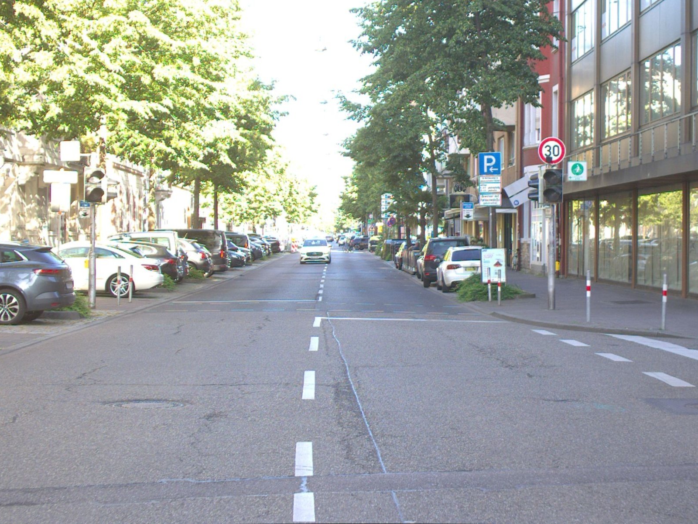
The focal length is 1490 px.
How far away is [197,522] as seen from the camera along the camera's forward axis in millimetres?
7992

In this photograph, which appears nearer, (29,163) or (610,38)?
(610,38)

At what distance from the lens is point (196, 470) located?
31.5ft

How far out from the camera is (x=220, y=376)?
15934 mm

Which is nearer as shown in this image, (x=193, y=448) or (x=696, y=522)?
(x=696, y=522)

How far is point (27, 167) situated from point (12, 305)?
89.1 ft

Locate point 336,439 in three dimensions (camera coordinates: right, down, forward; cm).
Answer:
(-9, 133, 1124)

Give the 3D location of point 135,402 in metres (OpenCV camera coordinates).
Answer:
(-1.96, 1.28, 13.75)

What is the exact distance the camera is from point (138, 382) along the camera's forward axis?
15286 millimetres

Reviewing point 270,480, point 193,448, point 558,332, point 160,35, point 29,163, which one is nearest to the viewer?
point 270,480

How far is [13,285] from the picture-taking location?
85.5 ft

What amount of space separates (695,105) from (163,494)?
93.4ft

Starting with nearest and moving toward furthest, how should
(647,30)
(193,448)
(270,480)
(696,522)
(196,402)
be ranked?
(696,522) → (270,480) → (193,448) → (196,402) → (647,30)

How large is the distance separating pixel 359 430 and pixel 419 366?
19.1 feet

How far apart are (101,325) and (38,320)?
46.0 inches

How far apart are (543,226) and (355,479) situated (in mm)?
53726

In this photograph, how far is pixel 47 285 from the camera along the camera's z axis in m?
25.9

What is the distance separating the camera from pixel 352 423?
478 inches

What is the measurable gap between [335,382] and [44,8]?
13.8 meters

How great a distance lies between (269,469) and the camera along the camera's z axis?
972 centimetres

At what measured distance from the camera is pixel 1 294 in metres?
26.0

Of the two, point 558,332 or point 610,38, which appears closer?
point 558,332

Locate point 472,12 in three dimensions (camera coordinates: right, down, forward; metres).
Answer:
(3.32, -6.64, 40.11)
